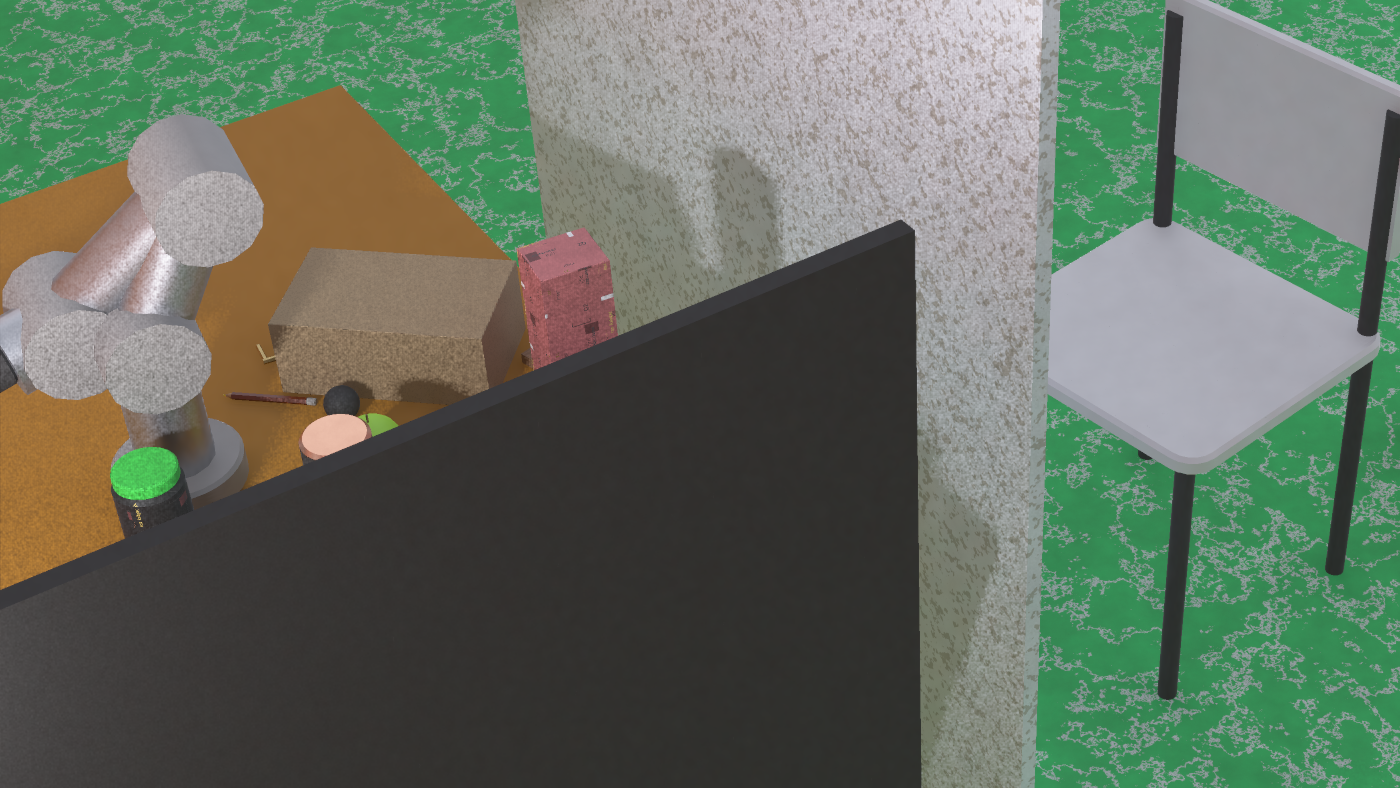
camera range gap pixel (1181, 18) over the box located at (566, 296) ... 0.87 m
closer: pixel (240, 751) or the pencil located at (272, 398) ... pixel (240, 751)
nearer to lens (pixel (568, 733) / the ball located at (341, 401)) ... pixel (568, 733)
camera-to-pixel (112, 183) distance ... 2.99 m
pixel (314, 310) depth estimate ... 2.59 m
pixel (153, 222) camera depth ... 2.27 m
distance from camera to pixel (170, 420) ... 2.42 m
